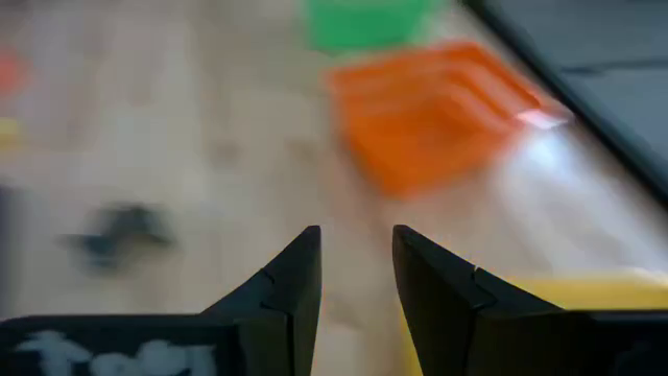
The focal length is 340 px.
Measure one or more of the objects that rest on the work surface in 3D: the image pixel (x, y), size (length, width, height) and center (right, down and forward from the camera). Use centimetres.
- dark plastic object: [126, 222]; [5.6, 4.2, 1.6]; [-15.2, 2.8, 23.8] cm

